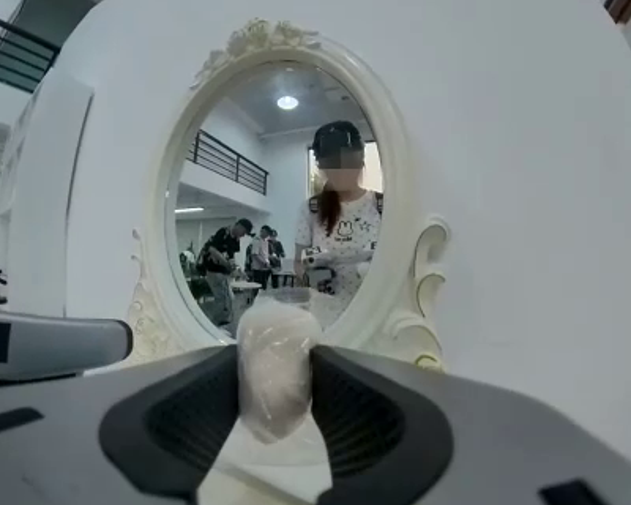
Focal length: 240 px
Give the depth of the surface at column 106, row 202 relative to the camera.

0.573 m

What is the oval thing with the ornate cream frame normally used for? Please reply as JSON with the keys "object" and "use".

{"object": "mirror", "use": "seeing your own reflection"}

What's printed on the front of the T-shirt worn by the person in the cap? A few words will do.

A cartoon bunny face

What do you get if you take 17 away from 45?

Taking 17 away from 45 leaves 28.

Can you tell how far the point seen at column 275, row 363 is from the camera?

0.104 m

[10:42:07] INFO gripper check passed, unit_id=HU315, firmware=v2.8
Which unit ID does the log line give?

The log line gives the unit ID as HU315.

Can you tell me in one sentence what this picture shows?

A gripper holds a pale, plastic-wrapped item in front of an ornate oval mirror on a white wall, and the mirror reflects a person in a dark cap with other people in the room behind.

